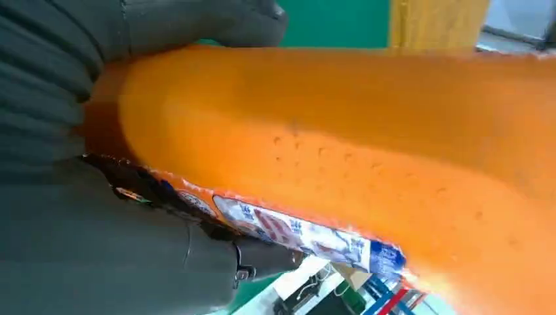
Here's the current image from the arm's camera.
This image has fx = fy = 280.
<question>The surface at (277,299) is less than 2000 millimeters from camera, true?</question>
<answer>Yep</answer>
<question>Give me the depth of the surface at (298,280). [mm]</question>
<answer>902 millimeters</answer>
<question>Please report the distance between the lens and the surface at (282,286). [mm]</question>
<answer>877 millimeters</answer>
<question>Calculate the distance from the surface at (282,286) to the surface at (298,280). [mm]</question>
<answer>57 millimeters</answer>
